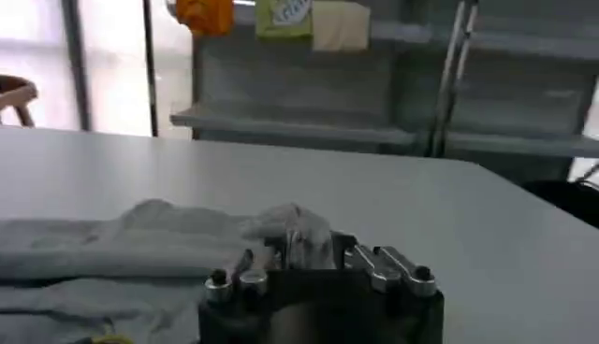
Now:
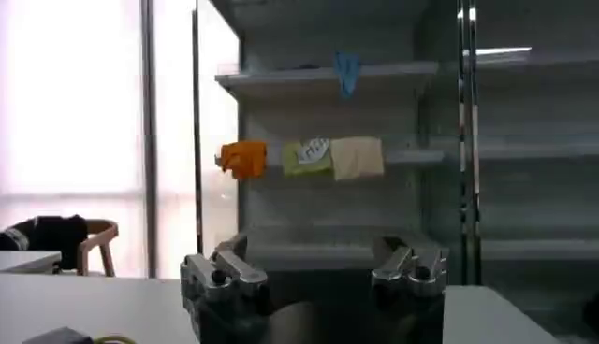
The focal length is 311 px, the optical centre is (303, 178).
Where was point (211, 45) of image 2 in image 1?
out of view
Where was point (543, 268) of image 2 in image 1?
[481, 163]
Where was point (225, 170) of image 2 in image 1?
[179, 23]
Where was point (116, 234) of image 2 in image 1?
[35, 95]
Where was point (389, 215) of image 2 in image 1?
[356, 100]
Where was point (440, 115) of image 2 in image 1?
out of view
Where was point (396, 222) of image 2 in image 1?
[362, 108]
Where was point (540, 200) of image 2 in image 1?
[497, 101]
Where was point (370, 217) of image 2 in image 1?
[336, 100]
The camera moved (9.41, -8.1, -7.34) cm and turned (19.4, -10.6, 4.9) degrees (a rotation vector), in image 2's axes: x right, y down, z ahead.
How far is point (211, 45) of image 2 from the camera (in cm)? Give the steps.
In image 1: out of view, so can't triangulate
Estimated depth ≈ 128.9 cm
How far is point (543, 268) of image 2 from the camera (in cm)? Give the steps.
In image 1: (481, 163)
Lens distortion: small
With the camera's turn undone = (481, 163) rotated by (-19.4, 10.6, -4.9) degrees = (579, 256)
Disparity in x = 579 - 543 = 36 px
Pixels from centre = 579 - 303 = 276 px
Depth = (focal length × move right - pixels from centre × move ahead) / disparity = (311 × 9.41 - 276 × (-7.34)) / 36 = (2926.51 - (-2025.84)) / 36 = 4952.35 / 36 = 137.6 cm
